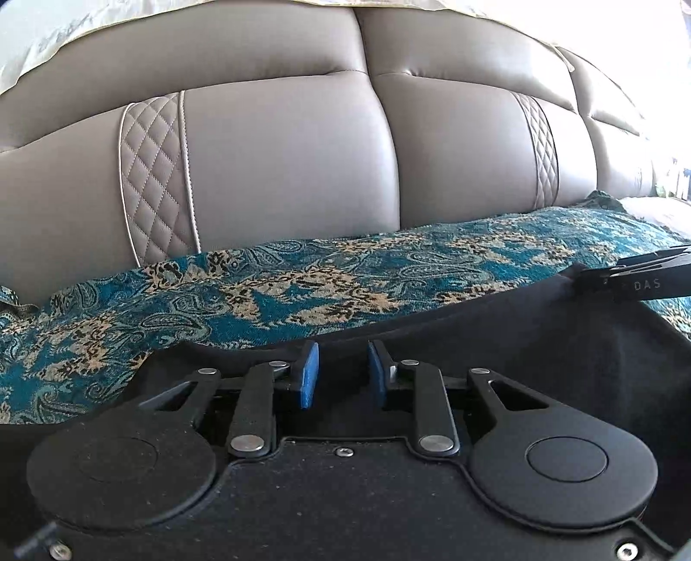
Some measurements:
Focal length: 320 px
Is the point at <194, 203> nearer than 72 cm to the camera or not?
yes
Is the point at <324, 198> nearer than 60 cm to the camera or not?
yes
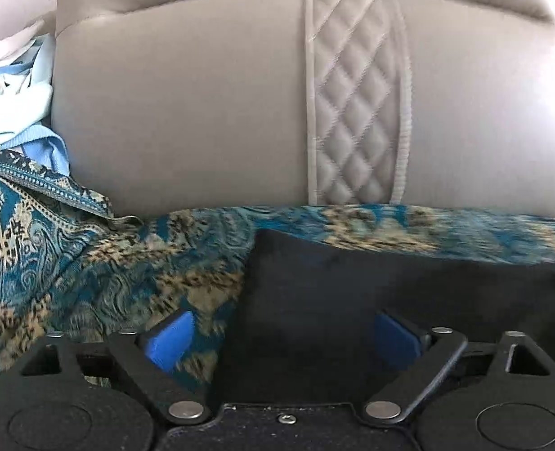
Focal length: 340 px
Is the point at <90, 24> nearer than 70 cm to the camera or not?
yes
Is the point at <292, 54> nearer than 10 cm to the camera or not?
no
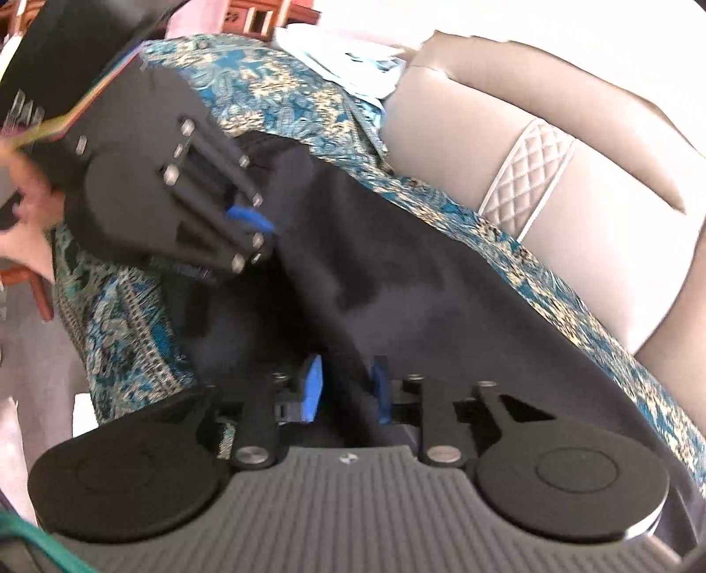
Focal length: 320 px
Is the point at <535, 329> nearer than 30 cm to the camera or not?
yes
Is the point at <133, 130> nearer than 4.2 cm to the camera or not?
no
